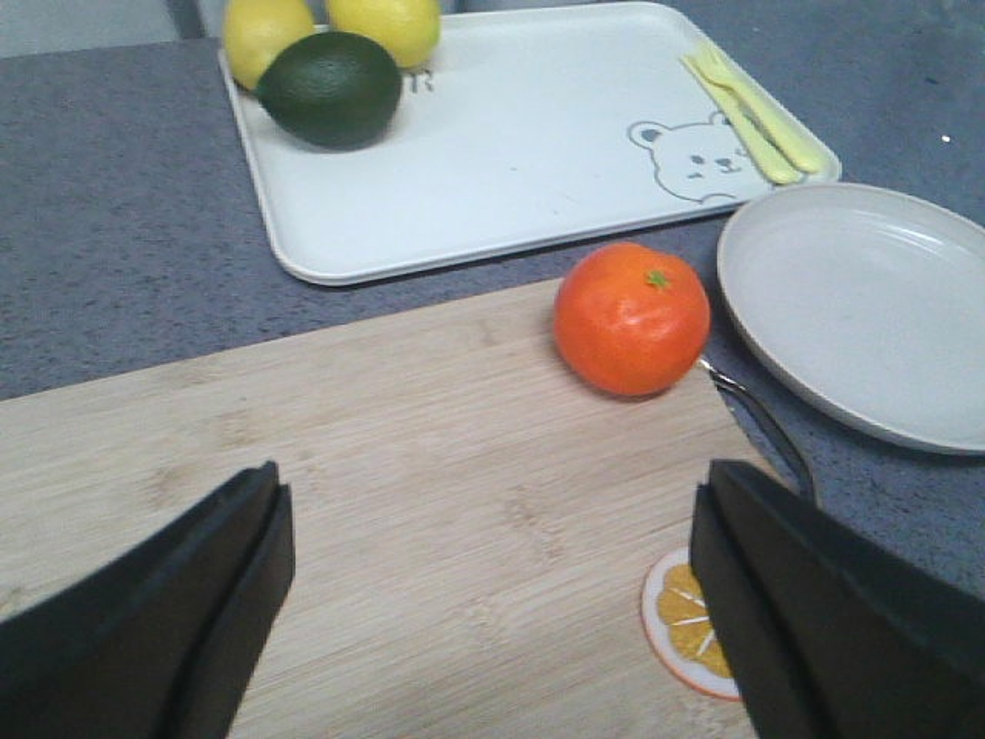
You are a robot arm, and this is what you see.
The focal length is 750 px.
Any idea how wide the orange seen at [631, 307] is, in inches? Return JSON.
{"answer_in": 2.8}
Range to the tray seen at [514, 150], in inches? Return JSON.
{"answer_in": 19.8}
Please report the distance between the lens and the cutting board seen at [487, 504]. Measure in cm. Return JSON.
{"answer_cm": 31.7}
